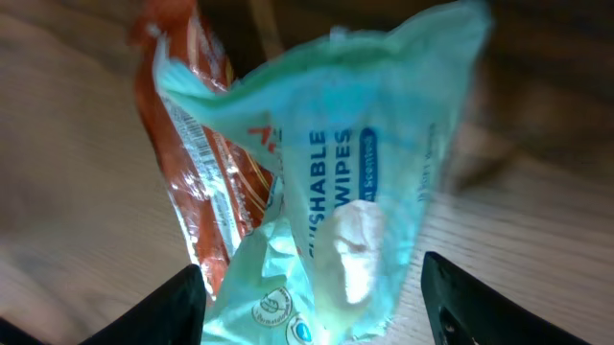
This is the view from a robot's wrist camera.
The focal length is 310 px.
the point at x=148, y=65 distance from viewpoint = 102 mm
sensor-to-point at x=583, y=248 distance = 99 mm
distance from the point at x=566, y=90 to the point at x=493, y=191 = 35 mm
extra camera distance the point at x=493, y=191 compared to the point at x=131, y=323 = 41 mm
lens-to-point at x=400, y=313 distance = 140 mm
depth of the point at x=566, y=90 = 83 mm
